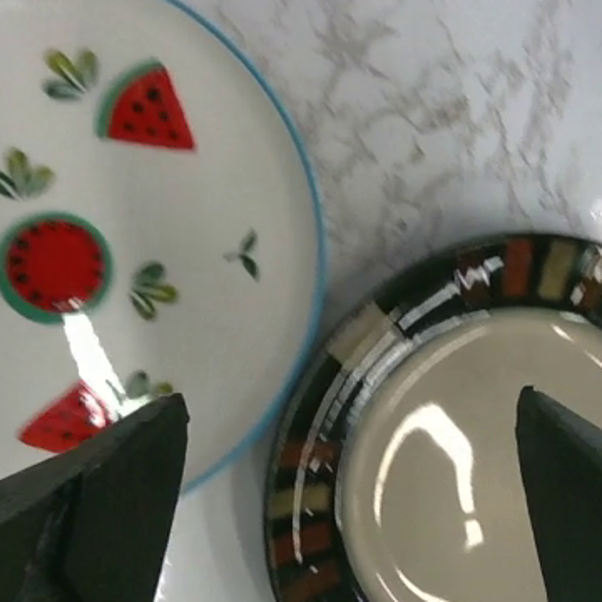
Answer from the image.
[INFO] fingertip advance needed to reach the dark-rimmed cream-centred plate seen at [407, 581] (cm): 2
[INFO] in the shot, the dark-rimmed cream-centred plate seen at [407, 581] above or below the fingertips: below
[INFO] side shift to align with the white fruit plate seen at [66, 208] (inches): left 4
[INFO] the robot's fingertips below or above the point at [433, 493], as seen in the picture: above
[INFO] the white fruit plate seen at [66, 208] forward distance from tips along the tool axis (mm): 113
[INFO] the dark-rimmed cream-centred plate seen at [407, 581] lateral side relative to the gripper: right
